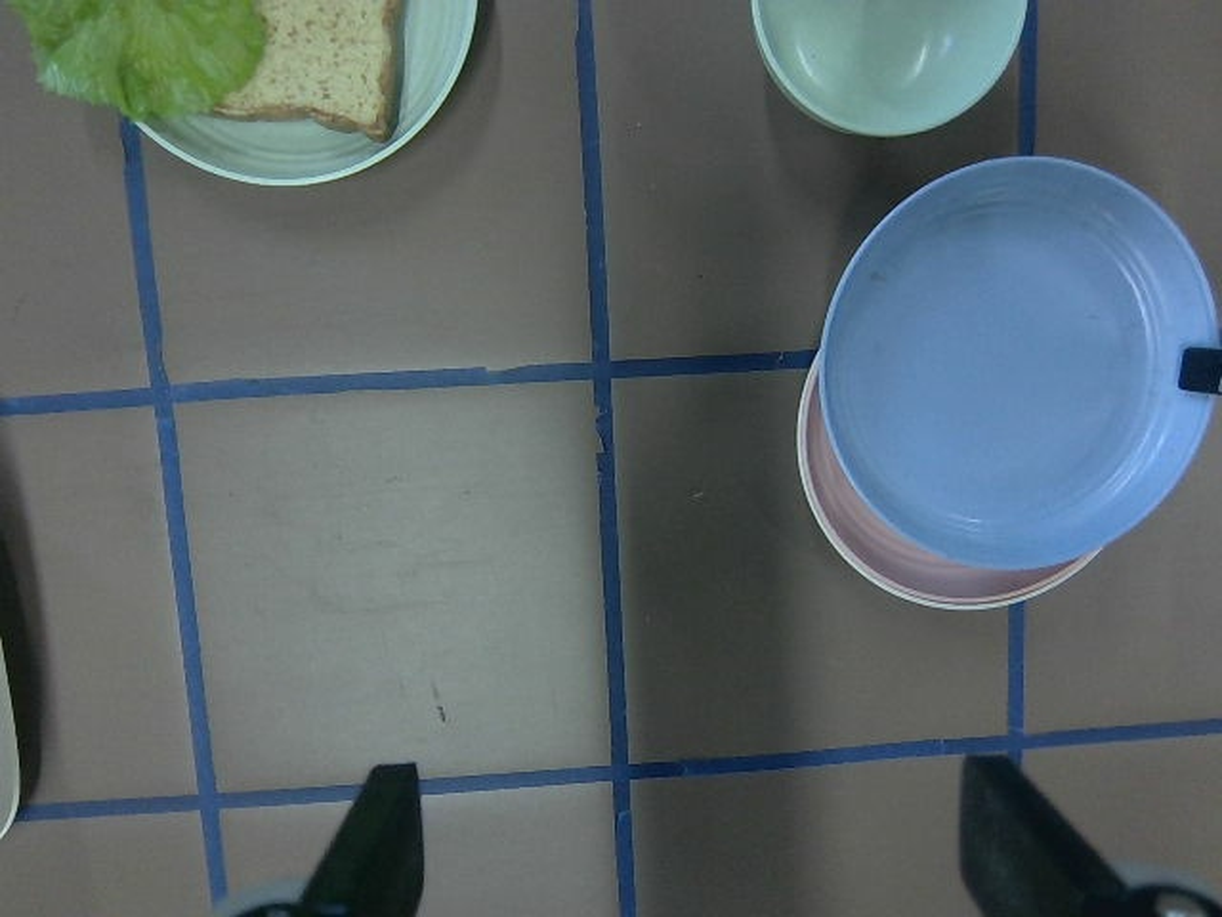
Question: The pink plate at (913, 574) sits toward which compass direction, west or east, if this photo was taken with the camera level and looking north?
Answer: east

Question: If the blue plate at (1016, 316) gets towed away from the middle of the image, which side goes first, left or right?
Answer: right

